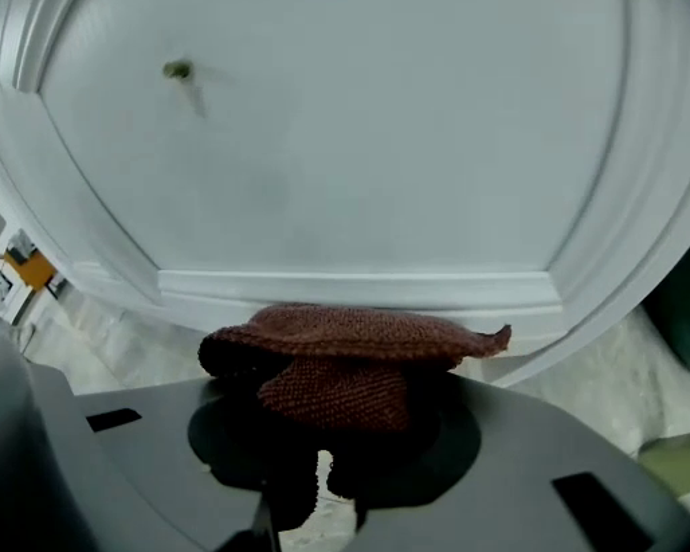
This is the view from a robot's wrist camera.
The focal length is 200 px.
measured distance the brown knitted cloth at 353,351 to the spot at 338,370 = 9 millimetres
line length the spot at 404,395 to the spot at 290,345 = 49 millimetres
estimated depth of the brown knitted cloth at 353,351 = 73 millimetres
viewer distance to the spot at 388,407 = 68 millimetres
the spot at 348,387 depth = 71 millimetres
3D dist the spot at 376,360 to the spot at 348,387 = 14 millimetres
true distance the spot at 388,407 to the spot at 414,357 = 21 millimetres
